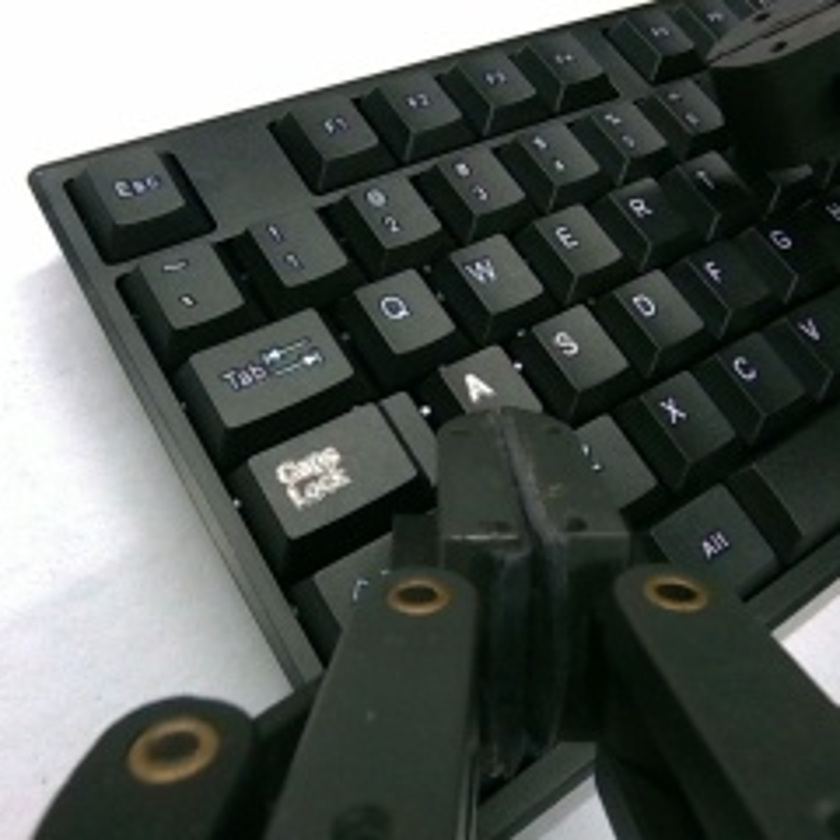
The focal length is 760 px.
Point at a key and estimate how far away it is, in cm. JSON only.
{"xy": [271, 383], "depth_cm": 11.6}
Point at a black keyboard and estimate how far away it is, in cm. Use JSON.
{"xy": [481, 232], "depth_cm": 14.0}
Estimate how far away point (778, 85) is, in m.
0.133
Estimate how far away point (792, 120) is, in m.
0.136
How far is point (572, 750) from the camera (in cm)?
9.1
